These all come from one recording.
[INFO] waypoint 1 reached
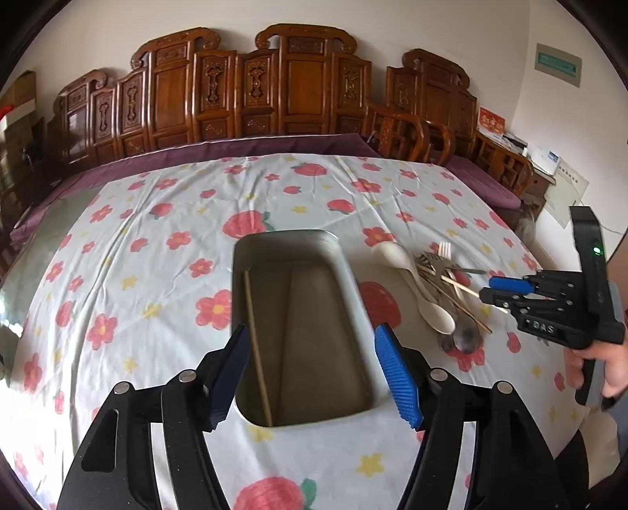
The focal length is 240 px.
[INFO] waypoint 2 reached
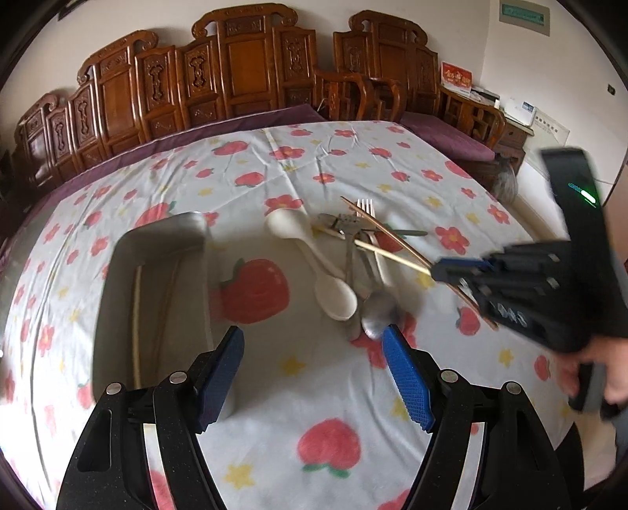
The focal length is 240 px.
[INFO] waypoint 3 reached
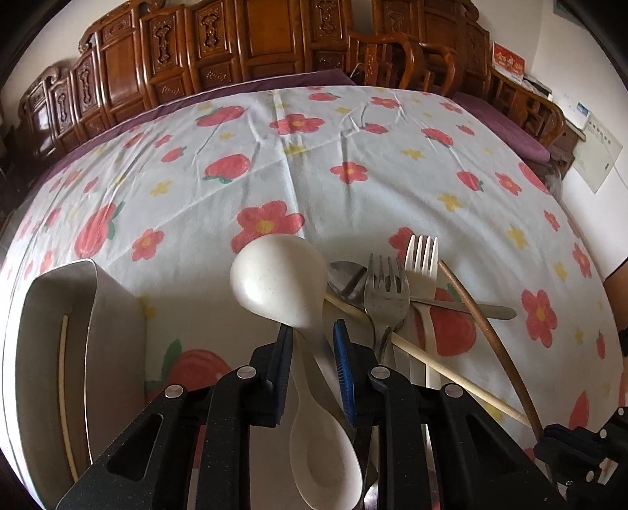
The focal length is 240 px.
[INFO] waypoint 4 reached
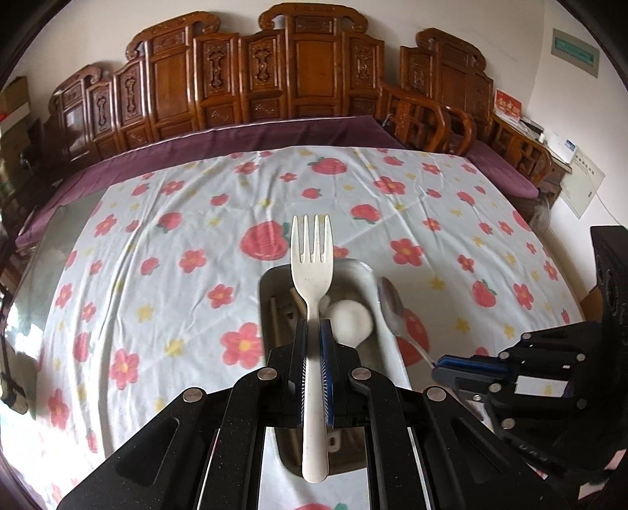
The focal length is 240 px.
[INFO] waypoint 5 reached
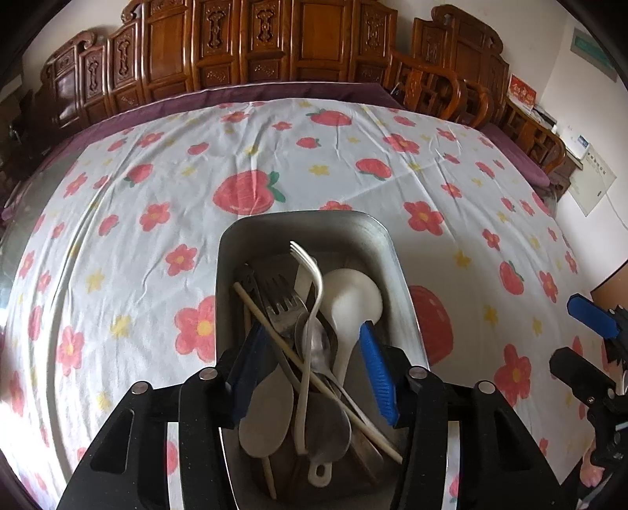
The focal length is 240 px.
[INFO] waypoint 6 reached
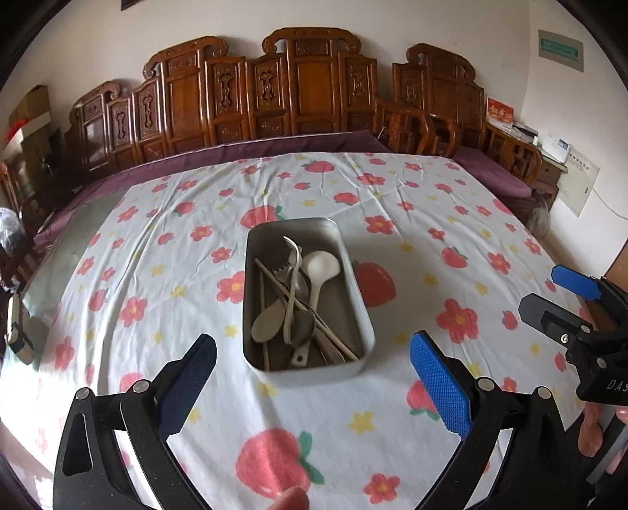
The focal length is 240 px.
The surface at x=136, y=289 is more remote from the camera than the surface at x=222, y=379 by 8.2 cm.
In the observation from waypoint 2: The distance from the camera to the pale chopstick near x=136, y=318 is 21.0 cm.
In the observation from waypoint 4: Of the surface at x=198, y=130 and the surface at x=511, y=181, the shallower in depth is the surface at x=511, y=181.
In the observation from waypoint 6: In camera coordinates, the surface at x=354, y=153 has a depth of 64.9 cm.
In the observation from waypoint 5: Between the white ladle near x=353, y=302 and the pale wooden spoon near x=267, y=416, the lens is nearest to the pale wooden spoon.
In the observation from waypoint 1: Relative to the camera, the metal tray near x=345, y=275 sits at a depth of 26.1 cm.
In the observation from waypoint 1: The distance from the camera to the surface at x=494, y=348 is 24.5 cm.
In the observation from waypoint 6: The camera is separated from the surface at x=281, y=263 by 33.8 cm.
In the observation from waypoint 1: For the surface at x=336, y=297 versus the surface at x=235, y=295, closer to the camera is the surface at x=235, y=295.
